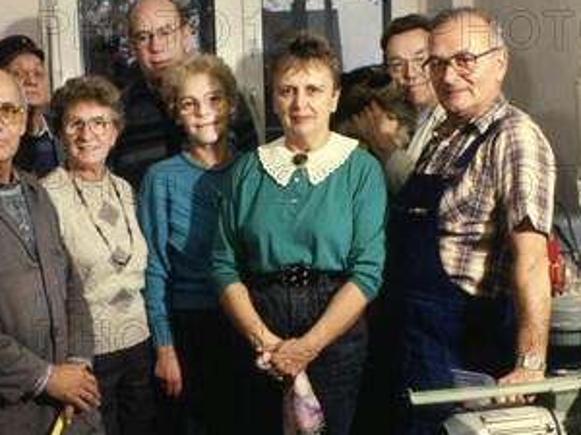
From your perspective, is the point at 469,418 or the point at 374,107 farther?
the point at 374,107

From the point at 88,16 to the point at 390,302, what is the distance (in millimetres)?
2198

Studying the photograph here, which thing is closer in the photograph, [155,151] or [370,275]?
[370,275]

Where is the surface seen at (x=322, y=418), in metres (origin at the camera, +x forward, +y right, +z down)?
(2.31, 0.08, 0.50)

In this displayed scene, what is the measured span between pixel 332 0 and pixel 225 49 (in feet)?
1.74

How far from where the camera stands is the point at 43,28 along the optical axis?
378 centimetres

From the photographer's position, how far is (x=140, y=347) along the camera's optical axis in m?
2.49

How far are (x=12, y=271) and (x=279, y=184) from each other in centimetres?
68

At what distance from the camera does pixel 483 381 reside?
1.83 meters

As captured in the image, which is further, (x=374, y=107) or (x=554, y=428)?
(x=374, y=107)

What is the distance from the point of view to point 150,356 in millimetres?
2521

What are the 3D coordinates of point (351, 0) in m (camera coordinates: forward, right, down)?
(4.24, 0.26, -0.95)

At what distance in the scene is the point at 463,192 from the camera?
215cm

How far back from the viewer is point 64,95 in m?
2.42

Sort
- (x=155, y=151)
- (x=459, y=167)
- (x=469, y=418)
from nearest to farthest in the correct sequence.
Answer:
(x=469, y=418) < (x=459, y=167) < (x=155, y=151)

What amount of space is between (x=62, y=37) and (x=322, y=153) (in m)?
1.92

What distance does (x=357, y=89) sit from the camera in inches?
122

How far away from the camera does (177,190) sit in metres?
2.52

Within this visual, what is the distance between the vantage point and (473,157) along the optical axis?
2.15 m

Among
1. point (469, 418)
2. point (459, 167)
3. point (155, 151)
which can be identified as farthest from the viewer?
point (155, 151)

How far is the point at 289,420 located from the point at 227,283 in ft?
1.22

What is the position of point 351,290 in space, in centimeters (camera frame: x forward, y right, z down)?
(226, 14, 18)

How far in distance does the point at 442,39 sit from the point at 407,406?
84 centimetres
